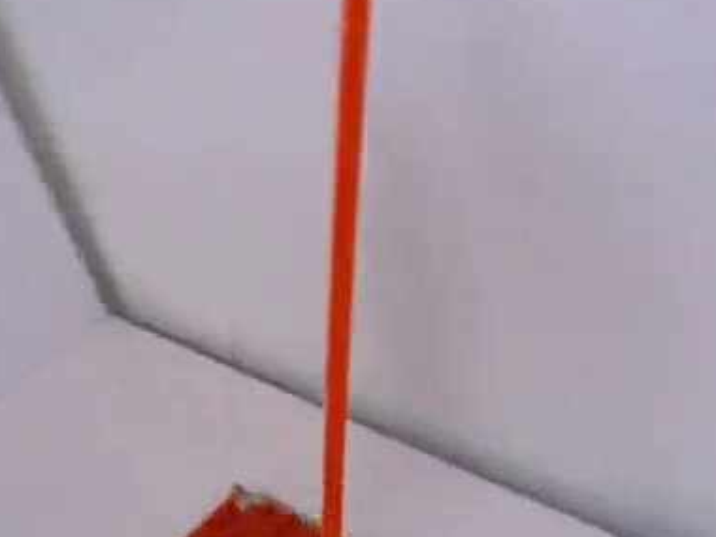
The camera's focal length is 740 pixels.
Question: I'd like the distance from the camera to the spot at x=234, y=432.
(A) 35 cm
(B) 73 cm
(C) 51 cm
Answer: B

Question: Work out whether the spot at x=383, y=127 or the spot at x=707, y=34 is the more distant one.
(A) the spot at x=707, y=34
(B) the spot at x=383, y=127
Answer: B

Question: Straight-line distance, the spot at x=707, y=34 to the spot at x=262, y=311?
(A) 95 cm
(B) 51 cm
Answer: B

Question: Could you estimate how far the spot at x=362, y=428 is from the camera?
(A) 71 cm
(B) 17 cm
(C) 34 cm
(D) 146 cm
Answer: A

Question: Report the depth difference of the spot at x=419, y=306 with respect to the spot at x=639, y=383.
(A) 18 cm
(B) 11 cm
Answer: B

